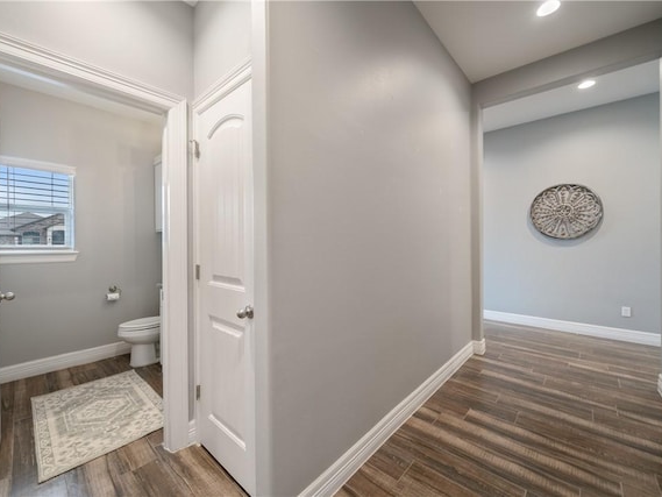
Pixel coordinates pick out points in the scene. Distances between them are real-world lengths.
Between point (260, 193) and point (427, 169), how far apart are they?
61.2 inches

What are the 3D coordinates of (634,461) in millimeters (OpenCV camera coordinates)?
(1656, 1166, 1658)

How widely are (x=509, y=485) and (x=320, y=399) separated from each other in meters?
1.05

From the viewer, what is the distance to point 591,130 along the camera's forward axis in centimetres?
377

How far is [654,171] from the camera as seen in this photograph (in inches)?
136

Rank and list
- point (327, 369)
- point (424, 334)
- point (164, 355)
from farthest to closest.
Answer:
1. point (424, 334)
2. point (164, 355)
3. point (327, 369)

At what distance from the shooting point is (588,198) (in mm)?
3803

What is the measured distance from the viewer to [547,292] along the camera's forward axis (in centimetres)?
412

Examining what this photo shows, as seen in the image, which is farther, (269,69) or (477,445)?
(477,445)

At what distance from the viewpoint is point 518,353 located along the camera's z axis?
320 centimetres

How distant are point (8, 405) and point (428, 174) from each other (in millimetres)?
3643

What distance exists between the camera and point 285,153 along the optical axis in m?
1.19

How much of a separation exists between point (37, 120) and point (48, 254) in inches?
50.9

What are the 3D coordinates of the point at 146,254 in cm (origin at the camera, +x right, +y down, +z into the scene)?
(-222, 7, 335)

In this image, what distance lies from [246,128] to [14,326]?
3.00m

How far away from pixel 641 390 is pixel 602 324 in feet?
5.33

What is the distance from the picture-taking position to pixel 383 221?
1.76 metres

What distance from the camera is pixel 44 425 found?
6.11 ft

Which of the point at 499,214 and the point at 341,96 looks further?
the point at 499,214

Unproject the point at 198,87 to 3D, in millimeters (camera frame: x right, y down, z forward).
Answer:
(-827, -994, 1750)

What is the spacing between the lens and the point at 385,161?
1783mm

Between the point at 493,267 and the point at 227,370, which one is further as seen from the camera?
the point at 493,267

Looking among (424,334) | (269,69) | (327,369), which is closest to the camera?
(269,69)
